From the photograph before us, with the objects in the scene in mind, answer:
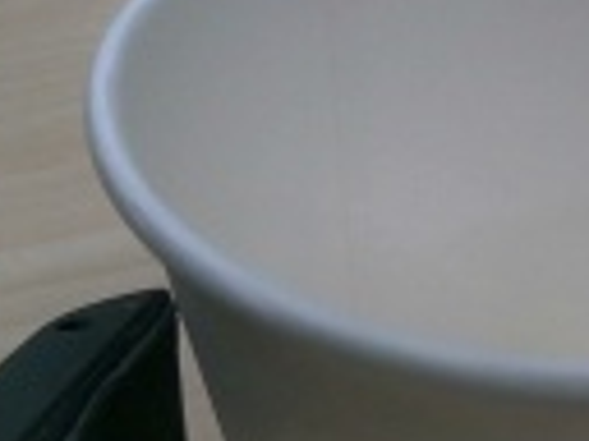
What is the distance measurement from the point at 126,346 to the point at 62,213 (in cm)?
13.8

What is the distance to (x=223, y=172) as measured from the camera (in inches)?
4.26

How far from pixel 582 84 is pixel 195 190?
50mm

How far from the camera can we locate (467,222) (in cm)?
13.0

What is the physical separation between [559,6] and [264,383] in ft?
0.217

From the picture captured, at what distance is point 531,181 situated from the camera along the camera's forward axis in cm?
12.6

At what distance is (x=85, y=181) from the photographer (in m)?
0.229

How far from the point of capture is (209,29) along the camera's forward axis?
0.104 m

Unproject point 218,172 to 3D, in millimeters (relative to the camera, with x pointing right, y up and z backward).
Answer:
(-7, 5, -107)

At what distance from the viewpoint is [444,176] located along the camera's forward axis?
12.7cm

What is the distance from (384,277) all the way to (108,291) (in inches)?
3.31

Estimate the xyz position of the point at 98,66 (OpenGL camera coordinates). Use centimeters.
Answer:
(-1.5, 1.3, -8.7)

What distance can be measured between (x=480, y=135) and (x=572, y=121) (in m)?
0.012

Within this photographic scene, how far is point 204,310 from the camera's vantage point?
7.3 centimetres

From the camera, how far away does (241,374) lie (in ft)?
0.249

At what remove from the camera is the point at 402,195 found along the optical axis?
127mm

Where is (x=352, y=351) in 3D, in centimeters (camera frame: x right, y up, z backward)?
(0.4, -0.8, -6.1)
